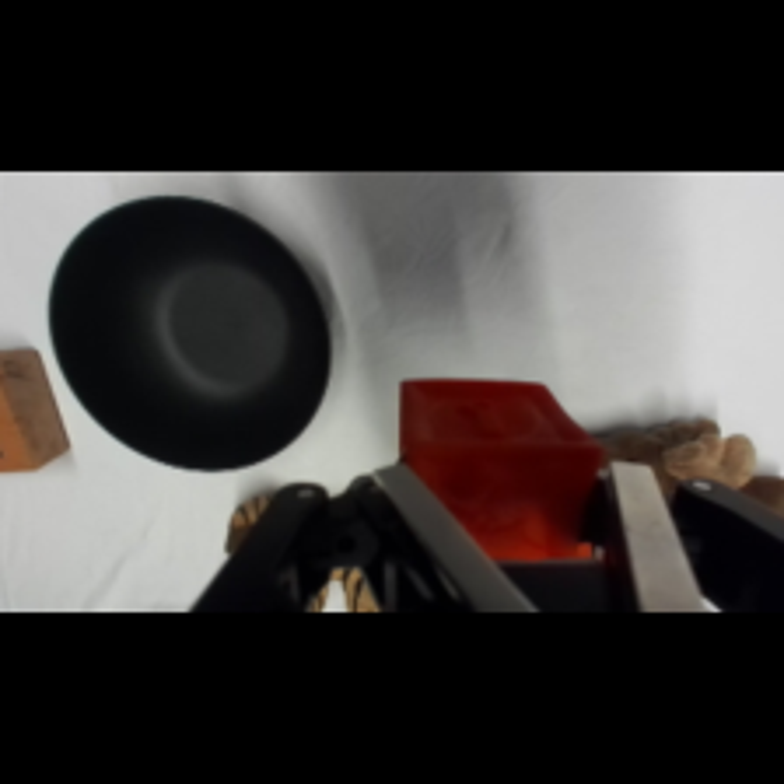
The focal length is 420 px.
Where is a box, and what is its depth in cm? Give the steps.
Pixel: (29, 425)
Edge pixels: (34, 467), (35, 355)
Apparent size = √((35 - 34)² + (467 - 355)²) = 112 px
Actual size ≈ 8.5 cm
Distance from the camera = focal length × actual size / apparent size = 420 × 8.5 / 112 = 31.9 cm
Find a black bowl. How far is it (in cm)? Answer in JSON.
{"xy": [183, 327], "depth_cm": 31.6}
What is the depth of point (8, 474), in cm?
36.0
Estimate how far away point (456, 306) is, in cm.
31.1
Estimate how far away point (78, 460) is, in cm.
35.6
